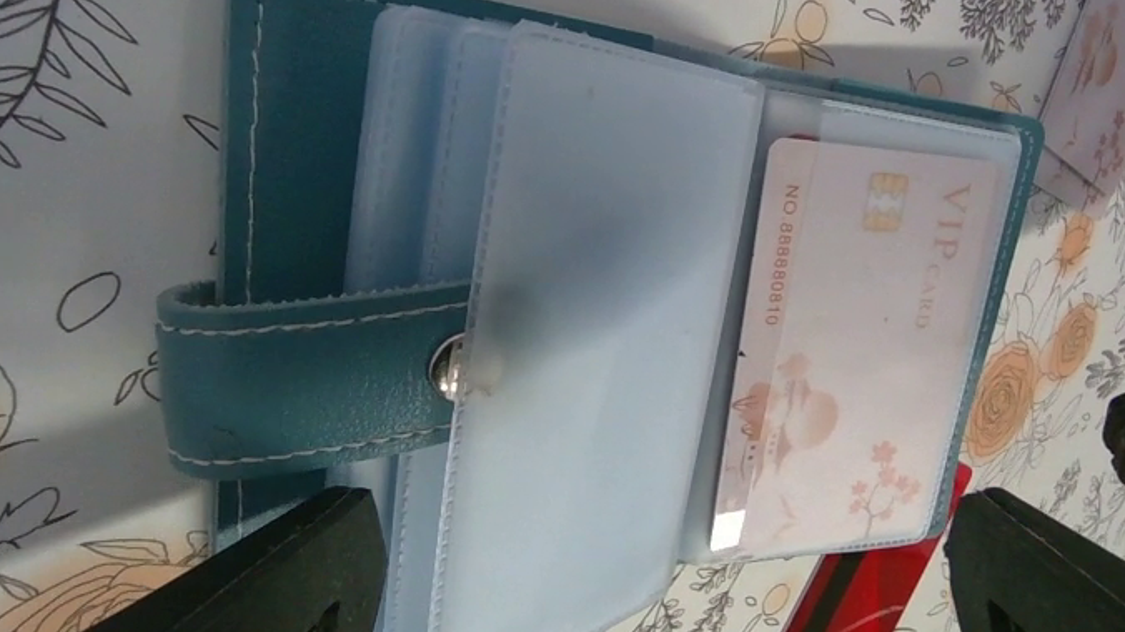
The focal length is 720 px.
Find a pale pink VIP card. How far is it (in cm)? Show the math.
Position in the image: (854, 353)
Edge pixels: (826, 553), (888, 150)
Span in pixels = √((888 - 826)² + (553 - 150)²) = 408 px
True span ≈ 8.7 cm
Depth = focal length · true span / span in pixels = 720 · 8.7 / 408 = 15.4 cm
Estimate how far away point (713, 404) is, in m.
0.136
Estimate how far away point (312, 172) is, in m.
0.091
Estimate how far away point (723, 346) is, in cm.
13.4
